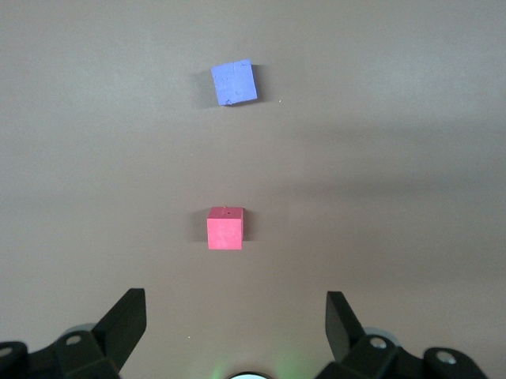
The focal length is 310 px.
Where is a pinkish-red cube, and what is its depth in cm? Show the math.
Location: (224, 219)
Opposite edges: (225, 207), (225, 249)
Size in pixels = 249 - 207 = 42 px
Real size ≈ 7.7 cm
Depth = focal length * real size / size in pixels = 310 * 7.7 / 42 = 56.8 cm
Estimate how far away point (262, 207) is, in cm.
58.6
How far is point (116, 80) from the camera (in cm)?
52.3
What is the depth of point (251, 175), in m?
0.569
